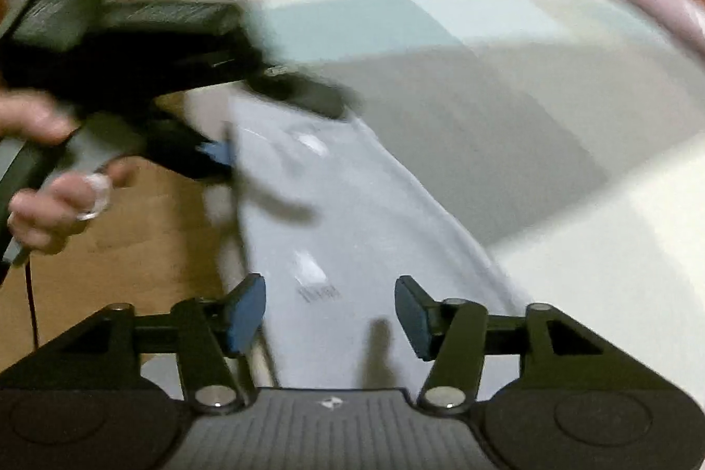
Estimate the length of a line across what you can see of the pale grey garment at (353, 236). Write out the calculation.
Real span ≈ 13.0 cm
Edge pixels: (249, 258), (451, 216)
Apparent span = √((451 - 249)² + (258 - 216)²) = 206 px
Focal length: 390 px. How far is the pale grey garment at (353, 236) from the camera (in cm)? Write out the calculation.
Distance from the camera = focal length · real span / apparent span = 390 · 13.0 / 206 = 24.6 cm
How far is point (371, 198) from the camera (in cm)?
25.3
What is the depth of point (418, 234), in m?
0.235
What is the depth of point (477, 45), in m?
0.432
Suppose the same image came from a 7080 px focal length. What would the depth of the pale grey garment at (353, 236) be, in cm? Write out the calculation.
Distance from the camera = focal length · real span / apparent span = 7080 · 13.0 / 206 = 446.8 cm
